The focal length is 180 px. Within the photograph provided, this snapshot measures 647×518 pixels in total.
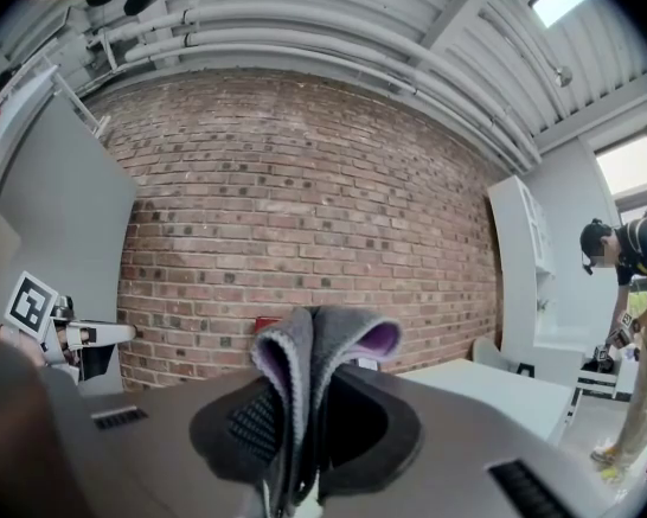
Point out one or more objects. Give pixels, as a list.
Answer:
- person [644,324]
- cloth [309,359]

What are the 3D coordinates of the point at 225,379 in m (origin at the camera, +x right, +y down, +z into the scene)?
(-0.047, 0.058, 0.067)

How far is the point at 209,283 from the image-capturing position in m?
0.578

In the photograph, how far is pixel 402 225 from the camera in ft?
2.818

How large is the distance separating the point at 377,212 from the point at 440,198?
1.725ft

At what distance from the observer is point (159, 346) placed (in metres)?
0.475

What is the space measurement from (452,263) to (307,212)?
2.843 ft

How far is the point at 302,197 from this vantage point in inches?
29.06

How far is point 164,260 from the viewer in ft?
1.777

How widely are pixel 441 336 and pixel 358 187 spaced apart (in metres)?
0.886

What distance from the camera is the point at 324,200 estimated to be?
0.763 m

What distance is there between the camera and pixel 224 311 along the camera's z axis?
1.890 feet

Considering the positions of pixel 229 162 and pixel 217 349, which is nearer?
pixel 217 349

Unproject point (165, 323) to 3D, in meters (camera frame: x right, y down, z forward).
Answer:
(-0.591, 0.230, 0.502)

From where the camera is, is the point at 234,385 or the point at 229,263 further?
the point at 229,263

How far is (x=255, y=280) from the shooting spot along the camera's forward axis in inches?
24.69

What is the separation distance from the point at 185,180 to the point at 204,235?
0.912 feet

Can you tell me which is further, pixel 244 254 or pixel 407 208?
pixel 407 208
